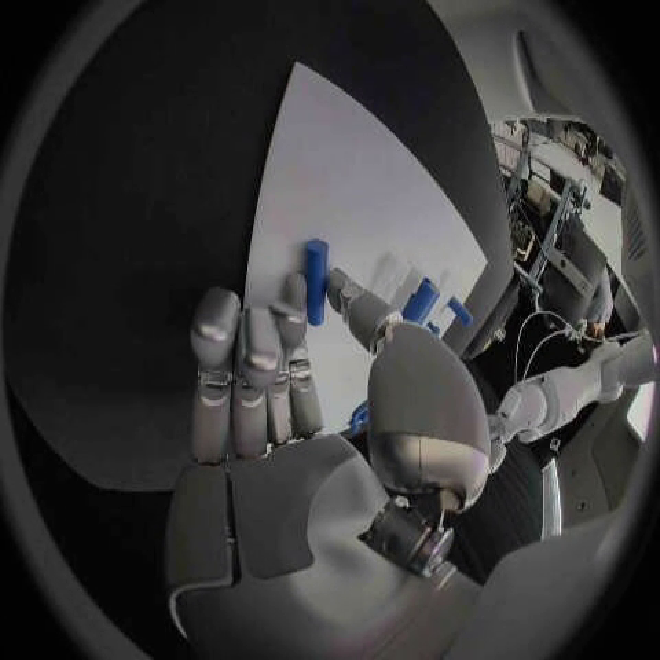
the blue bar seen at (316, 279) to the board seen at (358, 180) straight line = 5.9cm
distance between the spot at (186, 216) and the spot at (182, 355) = 8.8cm
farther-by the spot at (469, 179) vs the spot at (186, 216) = 6.1cm
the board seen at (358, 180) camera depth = 10.2cm
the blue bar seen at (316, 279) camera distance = 12.1cm
